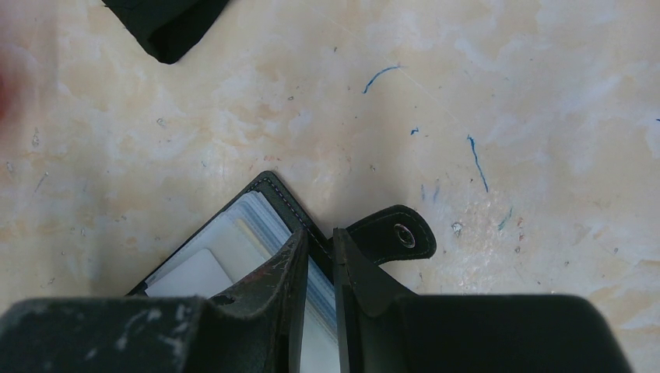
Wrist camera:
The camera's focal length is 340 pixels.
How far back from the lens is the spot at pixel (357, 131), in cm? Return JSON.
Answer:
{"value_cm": 14.7}
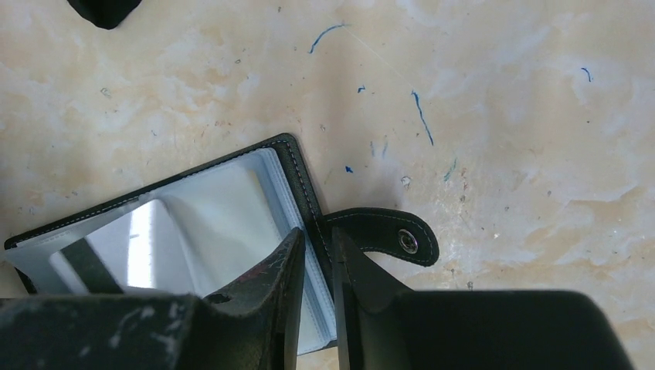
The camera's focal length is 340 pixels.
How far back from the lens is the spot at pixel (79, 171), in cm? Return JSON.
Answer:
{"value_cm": 16.8}
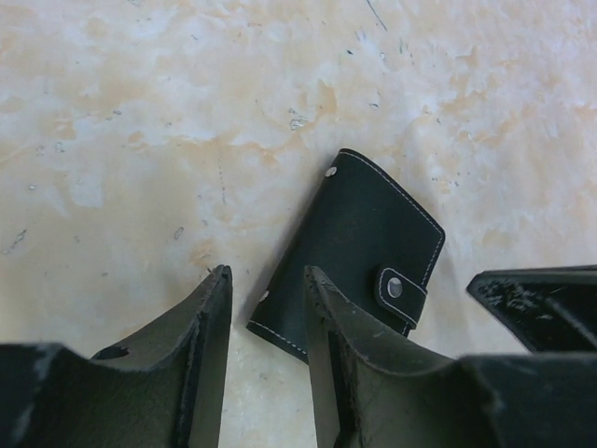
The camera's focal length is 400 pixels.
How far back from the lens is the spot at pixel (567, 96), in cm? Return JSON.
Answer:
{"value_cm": 36.1}
